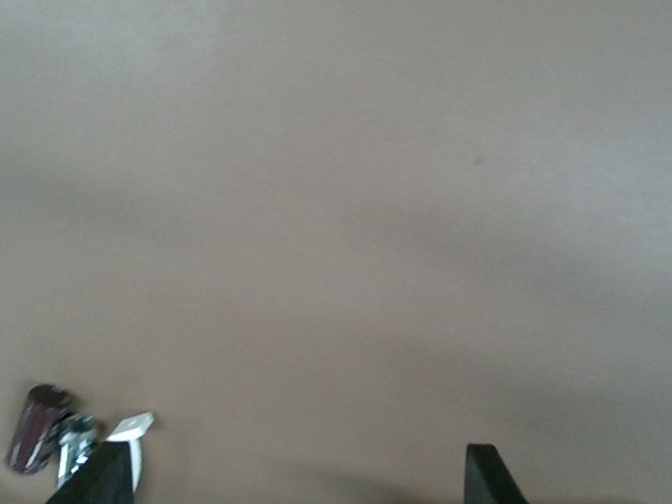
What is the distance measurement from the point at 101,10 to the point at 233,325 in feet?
0.749

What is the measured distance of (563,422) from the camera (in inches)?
17.22

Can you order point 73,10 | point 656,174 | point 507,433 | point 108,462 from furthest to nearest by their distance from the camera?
point 507,433
point 656,174
point 73,10
point 108,462

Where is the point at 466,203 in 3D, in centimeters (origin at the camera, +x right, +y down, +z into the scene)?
(9.2, -3.4, 39.8)

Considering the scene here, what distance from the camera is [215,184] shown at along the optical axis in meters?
0.392

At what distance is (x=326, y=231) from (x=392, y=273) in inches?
2.22

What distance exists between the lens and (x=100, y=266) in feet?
1.323

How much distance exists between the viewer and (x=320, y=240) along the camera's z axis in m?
0.402

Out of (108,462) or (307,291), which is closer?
(108,462)

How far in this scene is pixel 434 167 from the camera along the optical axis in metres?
0.392

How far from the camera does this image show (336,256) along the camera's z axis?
404 millimetres

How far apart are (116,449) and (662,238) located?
397mm

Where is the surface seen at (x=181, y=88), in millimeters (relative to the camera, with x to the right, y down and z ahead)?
(-103, -109, 378)

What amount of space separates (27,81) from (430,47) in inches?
10.57

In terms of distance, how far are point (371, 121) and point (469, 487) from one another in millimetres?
273

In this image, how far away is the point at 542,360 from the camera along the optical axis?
0.425 m

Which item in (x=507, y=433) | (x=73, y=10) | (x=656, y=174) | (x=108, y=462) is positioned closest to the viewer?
(x=108, y=462)

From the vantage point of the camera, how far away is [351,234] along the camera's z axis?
1.316ft

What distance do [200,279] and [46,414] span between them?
0.148 metres

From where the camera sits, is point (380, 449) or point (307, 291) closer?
point (307, 291)

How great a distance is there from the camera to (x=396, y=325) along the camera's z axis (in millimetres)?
416

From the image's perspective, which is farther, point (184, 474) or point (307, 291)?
point (184, 474)

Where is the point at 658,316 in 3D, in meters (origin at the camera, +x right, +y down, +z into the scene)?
(0.240, 0.048, 0.419)
